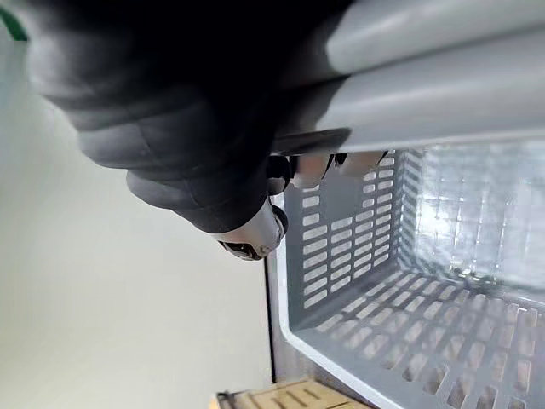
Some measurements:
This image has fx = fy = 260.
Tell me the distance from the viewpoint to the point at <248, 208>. Around 7.9 centimeters.
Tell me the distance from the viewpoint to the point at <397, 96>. Around 5.7 centimeters.
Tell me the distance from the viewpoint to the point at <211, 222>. Around 8.1 centimeters.
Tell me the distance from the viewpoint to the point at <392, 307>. Around 26.6 centimeters.
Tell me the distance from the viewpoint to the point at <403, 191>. Around 31.7 centimeters.
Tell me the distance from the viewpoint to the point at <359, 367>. Around 21.0 centimeters.
